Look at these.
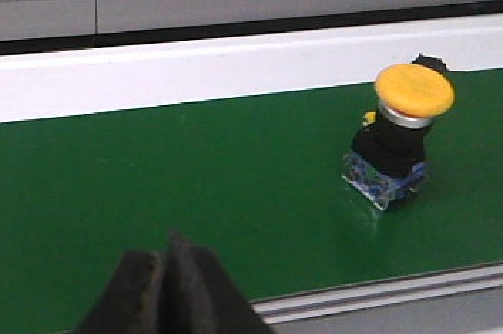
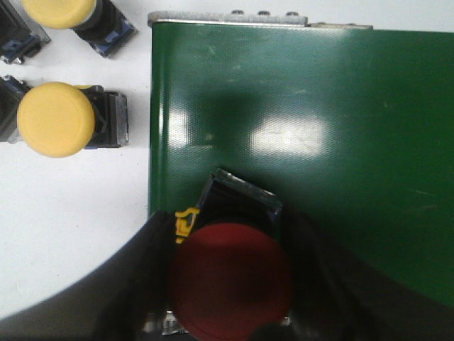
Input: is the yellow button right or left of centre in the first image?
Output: right
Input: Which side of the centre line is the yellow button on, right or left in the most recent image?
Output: left
